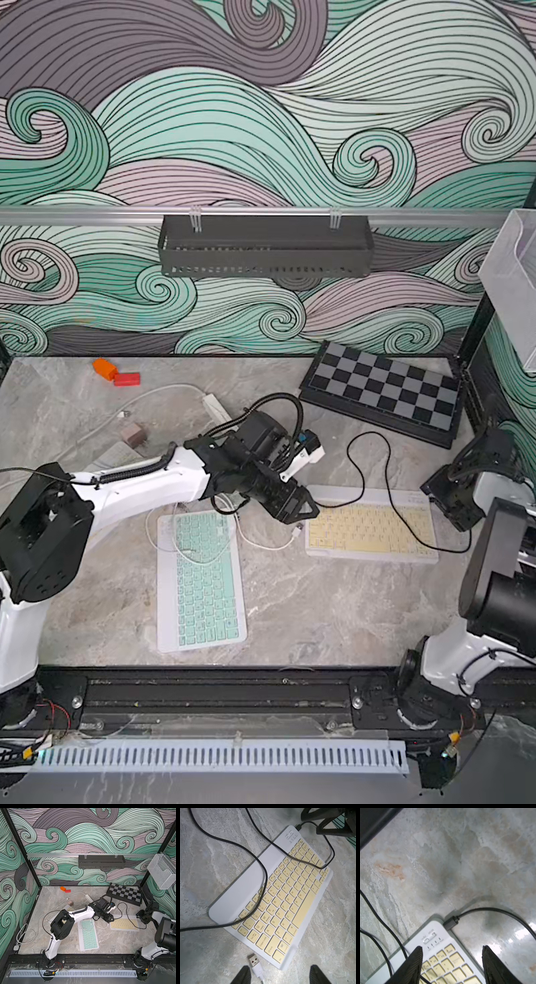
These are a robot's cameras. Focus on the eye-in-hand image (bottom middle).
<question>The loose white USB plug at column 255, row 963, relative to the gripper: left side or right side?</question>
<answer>Left.</answer>
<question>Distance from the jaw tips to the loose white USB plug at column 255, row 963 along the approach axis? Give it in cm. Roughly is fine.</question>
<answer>About 5 centimetres along the axis.</answer>
